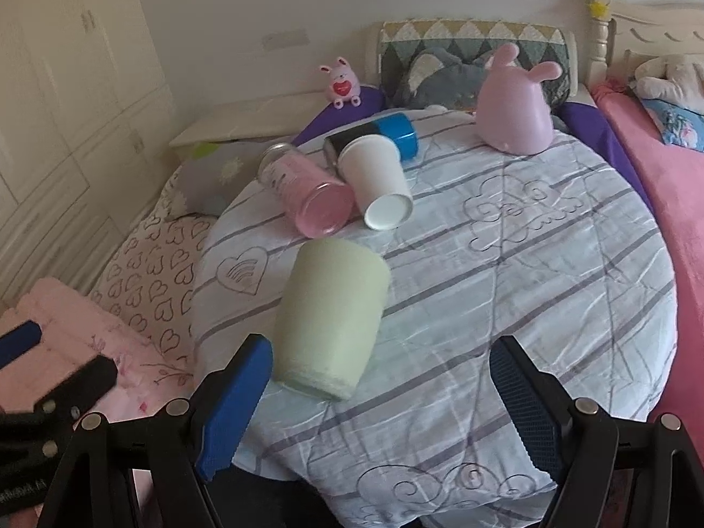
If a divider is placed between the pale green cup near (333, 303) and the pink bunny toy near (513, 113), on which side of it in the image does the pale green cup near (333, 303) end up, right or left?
Left
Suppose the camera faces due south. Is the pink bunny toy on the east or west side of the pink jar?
West
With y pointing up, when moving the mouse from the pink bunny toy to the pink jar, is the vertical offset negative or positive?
Negative
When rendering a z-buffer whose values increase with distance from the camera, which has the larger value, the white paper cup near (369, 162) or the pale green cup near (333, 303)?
The white paper cup
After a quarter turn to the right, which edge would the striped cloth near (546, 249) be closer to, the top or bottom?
Bottom
